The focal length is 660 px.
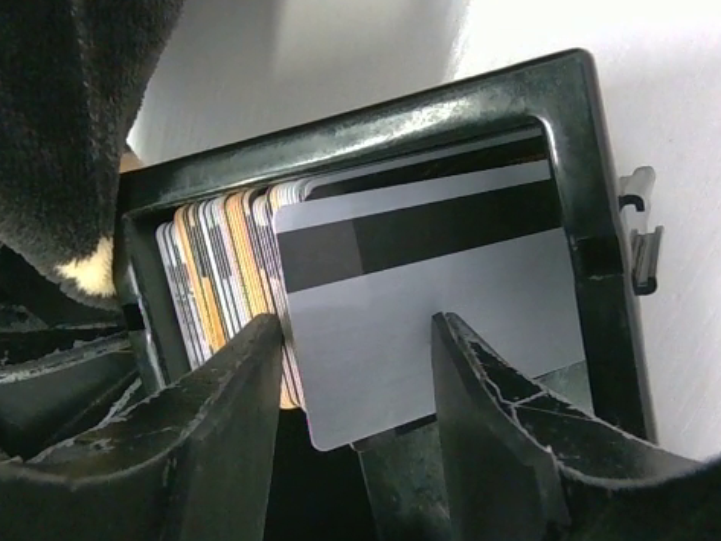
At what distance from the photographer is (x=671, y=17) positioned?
0.168 metres

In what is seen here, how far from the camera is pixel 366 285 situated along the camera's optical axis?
0.144 meters

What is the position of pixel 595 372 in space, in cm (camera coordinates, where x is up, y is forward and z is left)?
(-1.9, 12.1, -4.3)

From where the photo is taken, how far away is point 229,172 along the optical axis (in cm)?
14.4

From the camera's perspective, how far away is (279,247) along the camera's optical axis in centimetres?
13.9

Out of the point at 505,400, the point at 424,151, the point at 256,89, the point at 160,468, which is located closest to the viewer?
the point at 160,468

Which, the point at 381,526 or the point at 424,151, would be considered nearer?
the point at 424,151

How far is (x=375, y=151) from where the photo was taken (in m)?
0.131

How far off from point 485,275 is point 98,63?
95 millimetres

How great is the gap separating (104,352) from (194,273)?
0.035m

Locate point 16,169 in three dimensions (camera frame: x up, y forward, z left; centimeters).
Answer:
(1.9, 12.6, 6.6)

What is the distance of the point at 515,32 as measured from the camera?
0.610ft

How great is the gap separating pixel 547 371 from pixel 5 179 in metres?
0.120

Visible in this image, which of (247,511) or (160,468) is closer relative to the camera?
(160,468)

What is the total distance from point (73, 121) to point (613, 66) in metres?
0.137

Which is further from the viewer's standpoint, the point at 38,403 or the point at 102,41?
the point at 38,403

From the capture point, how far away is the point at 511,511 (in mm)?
68

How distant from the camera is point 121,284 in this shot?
0.164m

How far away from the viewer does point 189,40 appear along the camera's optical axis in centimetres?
23.4

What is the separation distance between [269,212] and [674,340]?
121 millimetres

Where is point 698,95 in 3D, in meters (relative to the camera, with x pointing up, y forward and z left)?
(0.046, 0.170, -0.089)

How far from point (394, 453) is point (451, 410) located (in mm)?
130

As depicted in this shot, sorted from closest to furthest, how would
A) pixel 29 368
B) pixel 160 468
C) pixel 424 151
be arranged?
pixel 160 468 → pixel 424 151 → pixel 29 368
